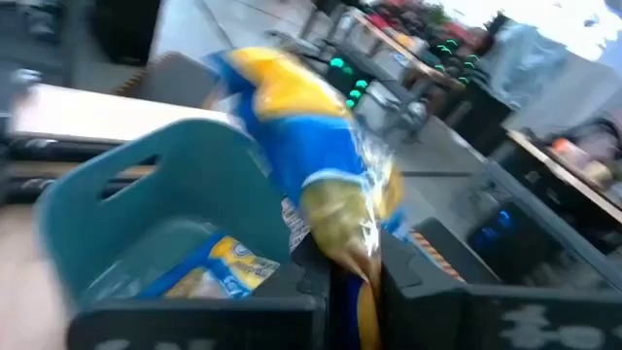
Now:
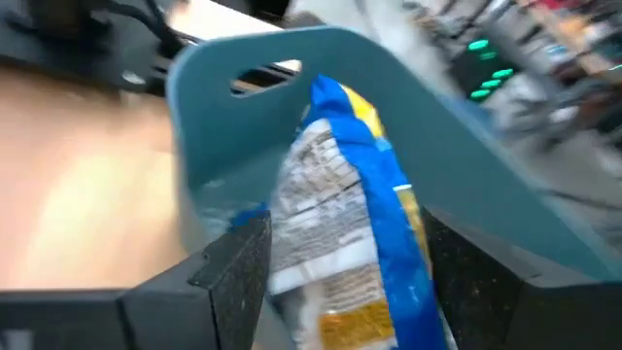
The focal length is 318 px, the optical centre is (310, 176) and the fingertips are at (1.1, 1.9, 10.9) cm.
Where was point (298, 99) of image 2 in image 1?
[169, 180]
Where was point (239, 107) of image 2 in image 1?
[112, 206]
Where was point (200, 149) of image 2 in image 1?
[80, 253]
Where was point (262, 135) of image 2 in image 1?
[142, 217]
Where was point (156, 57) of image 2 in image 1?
[8, 165]
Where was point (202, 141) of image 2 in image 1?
[81, 246]
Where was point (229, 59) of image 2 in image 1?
[93, 179]
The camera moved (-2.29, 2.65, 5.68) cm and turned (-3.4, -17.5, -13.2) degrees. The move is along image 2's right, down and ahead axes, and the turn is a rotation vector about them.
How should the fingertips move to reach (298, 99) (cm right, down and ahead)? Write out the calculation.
Same point in image 1: (169, 180)
Lens distortion: small
Corrected for the turn = (169, 180) rotated by (3.4, 17.5, 13.2) degrees = (278, 142)
Parallax in y = 142 - 99 = 43 px
Pixels from centre = 142 - 176 = -34 px
Depth = (focal length * move down - pixels from centre * move ahead) / parallax = (318 * 2.65 - (-34) * 5.68) / 43 = (842.7 - (-193.12)) / 43 = 1035.82 / 43 = 24.1 cm
Right of the camera = (x - centre x) * depth / focal length = (298 - 310) * 24.1 / 318 = -0.9 cm
Down from the camera = (y - centre y) * depth / focal length = (99 - 176) * 24.1 / 318 = -5.8 cm
From the fingertips = (right, down, depth) - fingertips = (-0.9, -5.8, 24.1) - (1.1, 1.9, 10.9) = (-2.0, -7.7, 13.2) cm
Between the fingers? no
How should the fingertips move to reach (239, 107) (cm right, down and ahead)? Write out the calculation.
Same point in image 1: (112, 206)
Lens distortion: small
Corrected for the turn = (112, 206) rotated by (3.4, 17.5, 13.2) degrees = (228, 155)
Parallax in y = 155 - 107 = 48 px
Pixels from centre = 155 - 176 = -21 px
Depth = (focal length * move down - pixels from centre * move ahead) / parallax = (318 * 2.65 - (-21) * 5.68) / 48 = (842.7 - (-119.28)) / 48 = 961.98 / 48 = 20.0 cm
Right of the camera = (x - centre x) * depth / focal length = (239 - 310) * 20.0 / 318 = -4.5 cm
Down from the camera = (y - centre y) * depth / focal length = (107 - 176) * 20.0 / 318 = -4.3 cm
From the fingertips = (right, down, depth) - fingertips = (-4.5, -4.3, 20.0) - (1.1, 1.9, 10.9) = (-5.6, -6.2, 9.1) cm
Between the fingers? no
